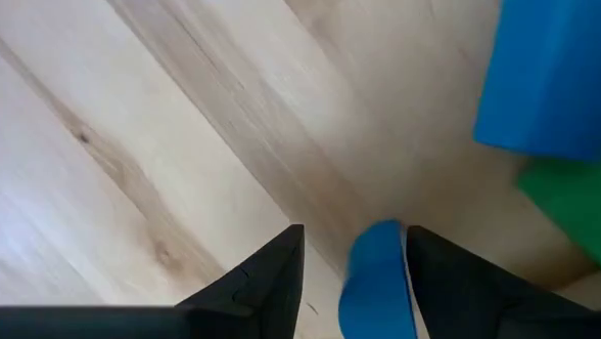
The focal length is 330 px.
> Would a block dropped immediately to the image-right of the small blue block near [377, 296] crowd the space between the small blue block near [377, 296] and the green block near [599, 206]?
yes
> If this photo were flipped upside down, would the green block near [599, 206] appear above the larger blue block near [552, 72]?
yes
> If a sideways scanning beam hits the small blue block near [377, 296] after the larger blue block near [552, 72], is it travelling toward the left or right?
left
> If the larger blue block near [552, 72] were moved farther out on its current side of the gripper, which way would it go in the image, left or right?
right
